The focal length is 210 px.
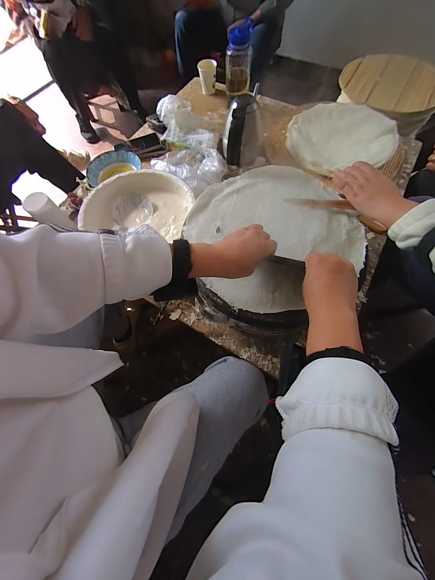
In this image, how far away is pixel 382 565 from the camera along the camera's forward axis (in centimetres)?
11.6

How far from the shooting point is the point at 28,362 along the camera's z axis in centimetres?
18.9

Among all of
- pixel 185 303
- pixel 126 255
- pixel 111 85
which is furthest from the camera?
pixel 111 85

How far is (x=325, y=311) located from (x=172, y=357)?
0.78 metres

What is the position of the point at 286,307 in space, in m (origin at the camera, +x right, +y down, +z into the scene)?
(0.121, 0.032, 0.369)

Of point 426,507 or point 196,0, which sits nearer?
point 426,507

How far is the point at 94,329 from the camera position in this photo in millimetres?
520

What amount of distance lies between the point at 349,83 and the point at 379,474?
124.7 cm

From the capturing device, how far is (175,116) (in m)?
0.74

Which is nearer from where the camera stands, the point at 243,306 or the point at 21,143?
the point at 243,306

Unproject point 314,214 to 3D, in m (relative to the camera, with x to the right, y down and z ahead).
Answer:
(0.204, -0.160, 0.442)

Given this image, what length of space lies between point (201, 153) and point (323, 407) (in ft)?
2.50

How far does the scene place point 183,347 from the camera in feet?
3.04

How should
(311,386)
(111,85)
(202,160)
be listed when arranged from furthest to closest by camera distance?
(111,85), (202,160), (311,386)

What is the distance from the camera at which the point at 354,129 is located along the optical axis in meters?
0.72

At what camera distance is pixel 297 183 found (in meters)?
0.47

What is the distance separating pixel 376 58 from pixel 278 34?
665 mm

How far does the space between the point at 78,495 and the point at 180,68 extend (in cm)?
211.3

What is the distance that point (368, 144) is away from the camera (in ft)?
2.26

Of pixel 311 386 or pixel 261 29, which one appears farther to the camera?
pixel 261 29

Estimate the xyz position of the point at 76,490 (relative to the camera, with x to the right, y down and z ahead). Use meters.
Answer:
(-0.121, 0.171, 0.179)

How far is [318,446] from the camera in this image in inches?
6.74

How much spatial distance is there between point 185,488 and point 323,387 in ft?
1.05
